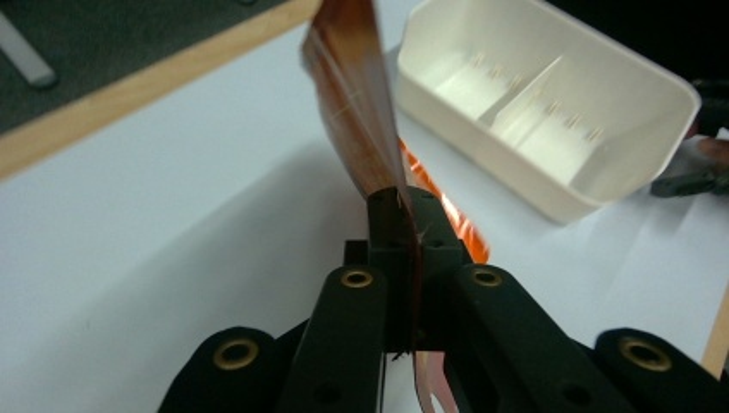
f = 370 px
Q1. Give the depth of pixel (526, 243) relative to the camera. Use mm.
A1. 328 mm

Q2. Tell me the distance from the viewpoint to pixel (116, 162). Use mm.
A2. 319 mm

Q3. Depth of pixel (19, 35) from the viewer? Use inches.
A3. 45.6 in

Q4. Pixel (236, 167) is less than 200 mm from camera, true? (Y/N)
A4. N

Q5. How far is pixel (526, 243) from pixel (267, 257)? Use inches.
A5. 8.8 in

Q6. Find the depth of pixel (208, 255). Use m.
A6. 0.290 m

